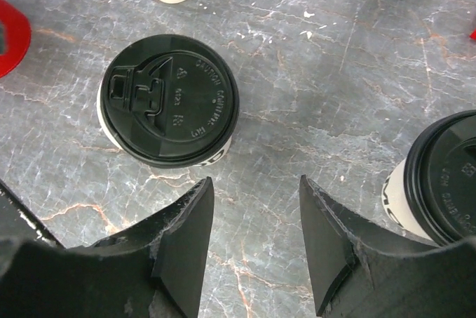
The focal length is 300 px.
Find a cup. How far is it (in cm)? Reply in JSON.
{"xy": [472, 186], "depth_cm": 16.4}
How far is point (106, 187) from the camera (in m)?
0.311
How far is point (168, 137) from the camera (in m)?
0.190
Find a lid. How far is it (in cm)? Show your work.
Location: (168, 89)
Edge pixels: (101, 101), (238, 101)
Apparent size = 238 − 101 = 137 px
Physical size ≈ 8.5 cm
Depth = focal length × physical size ÷ apparent size = 300 × 8.5 ÷ 137 = 18.6 cm
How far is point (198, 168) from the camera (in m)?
0.306
